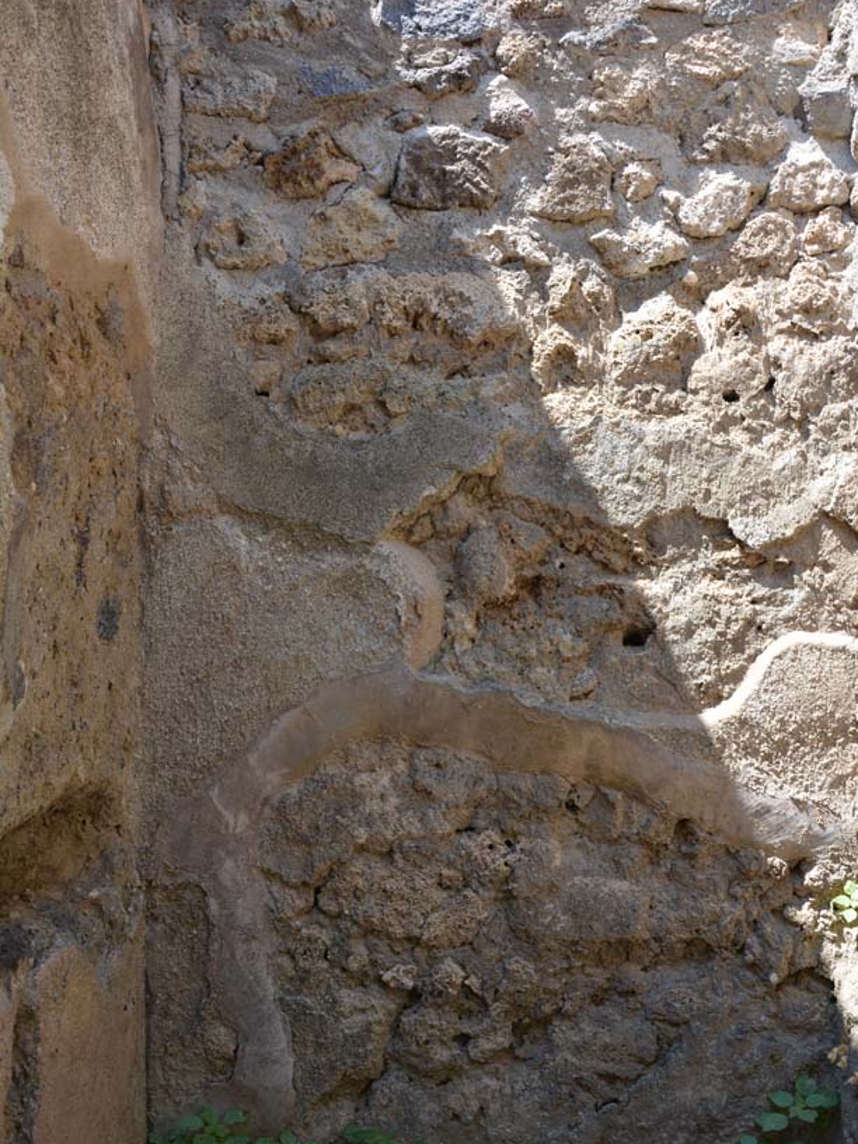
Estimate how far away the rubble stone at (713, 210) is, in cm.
170.0
